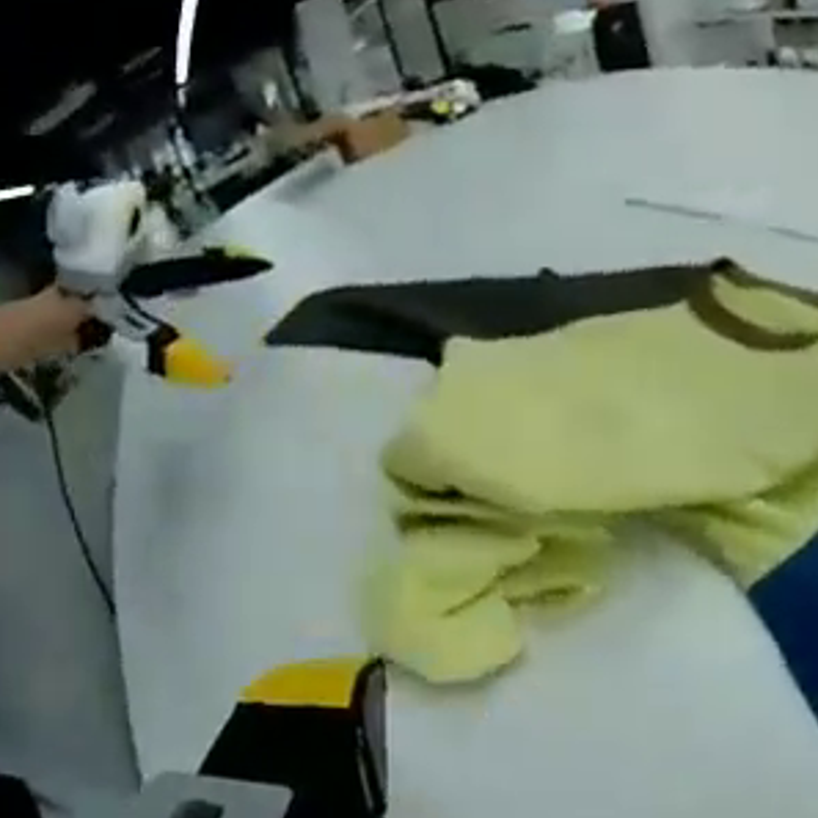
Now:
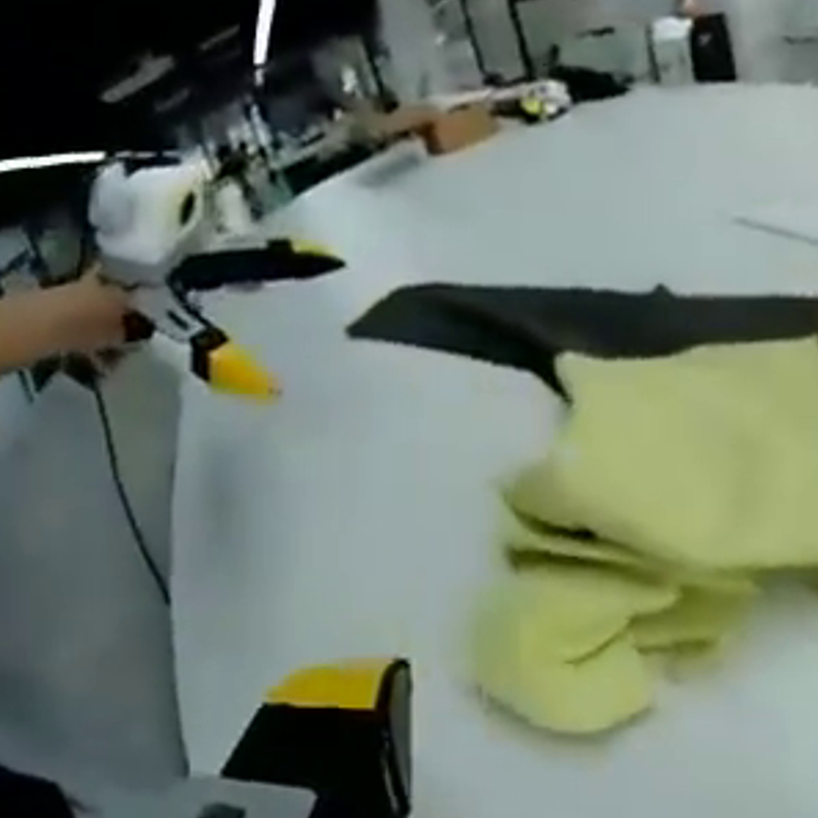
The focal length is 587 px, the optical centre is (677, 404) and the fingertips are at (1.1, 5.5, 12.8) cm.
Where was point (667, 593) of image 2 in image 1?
[529, 545]
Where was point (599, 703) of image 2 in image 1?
[473, 653]
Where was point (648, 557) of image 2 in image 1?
[508, 511]
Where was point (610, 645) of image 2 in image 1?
[481, 598]
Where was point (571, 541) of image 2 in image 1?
[441, 501]
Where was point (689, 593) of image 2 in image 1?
[548, 543]
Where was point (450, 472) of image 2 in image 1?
[351, 458]
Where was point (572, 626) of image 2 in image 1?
[446, 581]
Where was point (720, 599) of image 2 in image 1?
[577, 547]
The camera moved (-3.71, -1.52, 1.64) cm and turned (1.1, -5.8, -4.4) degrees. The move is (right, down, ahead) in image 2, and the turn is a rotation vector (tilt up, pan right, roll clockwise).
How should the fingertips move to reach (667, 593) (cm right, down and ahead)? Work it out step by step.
In image 1: (529, 545)
Lens distortion: too large to triangulate
Depth by eye ≈ 21.0 cm
Right of the camera ≈ -0.3 cm
Down from the camera ≈ 7.0 cm
Offset = (right, down, depth) − fingertips = (-0.3, 7.0, 21.0) − (1.1, 5.5, 12.8) = (-1.4, 1.5, 8.2) cm
Between the fingers? no
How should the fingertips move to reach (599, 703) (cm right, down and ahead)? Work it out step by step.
In image 1: (473, 653)
Lens distortion: too large to triangulate
Depth by eye ≈ 19.6 cm
Right of the camera ≈ -2.9 cm
Down from the camera ≈ 11.1 cm
Offset = (right, down, depth) − fingertips = (-2.9, 11.1, 19.6) − (1.1, 5.5, 12.8) = (-4.0, 5.6, 6.8) cm
Between the fingers? no
